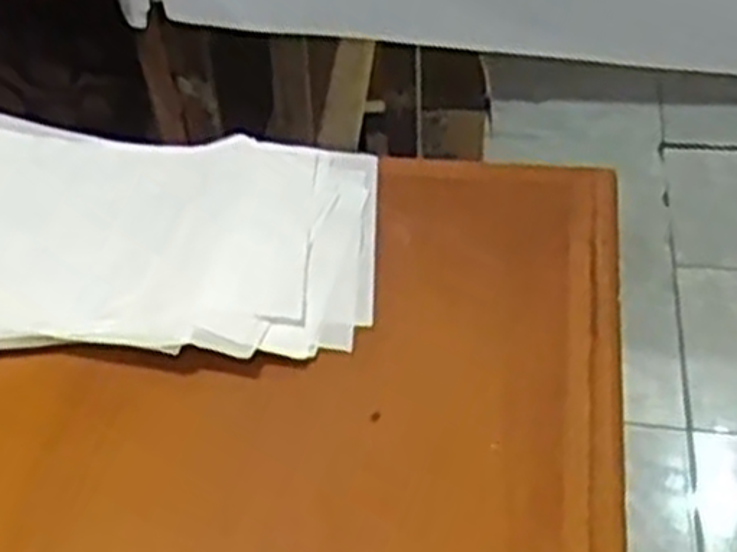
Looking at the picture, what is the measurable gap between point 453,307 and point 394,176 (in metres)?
0.16

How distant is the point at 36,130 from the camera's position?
3.189ft

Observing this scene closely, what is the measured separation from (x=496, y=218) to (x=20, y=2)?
1076 mm

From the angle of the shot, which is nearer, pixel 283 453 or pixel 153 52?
pixel 283 453

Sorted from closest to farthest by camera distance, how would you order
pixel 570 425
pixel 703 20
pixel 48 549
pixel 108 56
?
pixel 48 549 < pixel 570 425 < pixel 703 20 < pixel 108 56

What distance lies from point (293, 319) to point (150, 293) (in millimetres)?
112

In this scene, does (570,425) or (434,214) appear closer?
(570,425)

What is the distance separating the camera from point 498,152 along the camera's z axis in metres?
2.23

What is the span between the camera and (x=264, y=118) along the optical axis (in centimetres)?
172.4

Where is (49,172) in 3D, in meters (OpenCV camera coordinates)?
(-0.269, -0.088, 0.914)

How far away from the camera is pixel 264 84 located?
1670 millimetres

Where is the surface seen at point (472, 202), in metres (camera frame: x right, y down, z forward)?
(0.082, -0.058, 0.888)

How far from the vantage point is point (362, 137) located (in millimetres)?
1933

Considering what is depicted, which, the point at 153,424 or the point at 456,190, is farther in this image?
the point at 456,190

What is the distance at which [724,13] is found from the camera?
1169mm

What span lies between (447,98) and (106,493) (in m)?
1.50

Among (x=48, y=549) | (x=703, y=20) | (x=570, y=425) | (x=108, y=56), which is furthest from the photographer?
(x=108, y=56)

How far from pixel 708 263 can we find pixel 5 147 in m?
1.37

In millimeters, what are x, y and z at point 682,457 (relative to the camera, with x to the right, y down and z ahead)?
(463, 269, 1652)

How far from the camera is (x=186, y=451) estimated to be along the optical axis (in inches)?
27.46

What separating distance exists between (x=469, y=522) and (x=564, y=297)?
21.9 cm

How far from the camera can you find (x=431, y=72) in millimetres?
2056

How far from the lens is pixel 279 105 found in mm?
1703
